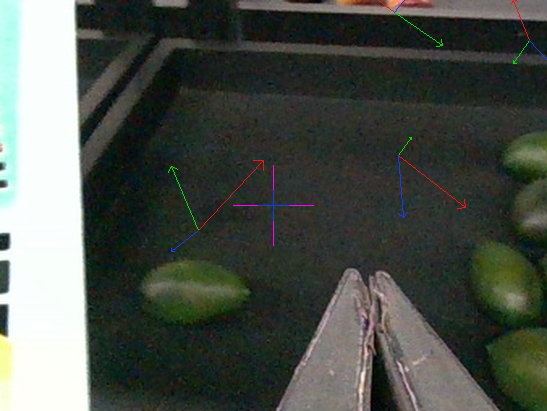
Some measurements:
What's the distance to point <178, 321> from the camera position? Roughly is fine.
58 cm
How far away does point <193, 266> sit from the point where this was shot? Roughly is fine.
59 cm
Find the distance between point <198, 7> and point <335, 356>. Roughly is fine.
86 cm
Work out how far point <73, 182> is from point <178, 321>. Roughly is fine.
38 cm
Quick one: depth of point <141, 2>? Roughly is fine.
92 cm
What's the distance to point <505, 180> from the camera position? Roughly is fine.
72 cm
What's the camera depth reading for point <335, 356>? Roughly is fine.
8 cm
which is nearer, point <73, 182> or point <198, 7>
Point <73, 182>
